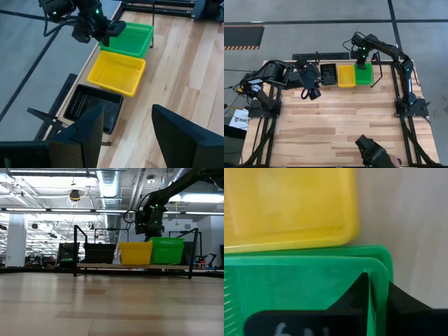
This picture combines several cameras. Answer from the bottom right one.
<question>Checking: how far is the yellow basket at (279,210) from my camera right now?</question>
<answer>15.8 cm</answer>
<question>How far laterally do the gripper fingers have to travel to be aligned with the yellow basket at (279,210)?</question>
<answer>left by 9.1 cm</answer>
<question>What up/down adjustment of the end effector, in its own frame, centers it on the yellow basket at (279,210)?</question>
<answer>up by 4.2 cm</answer>
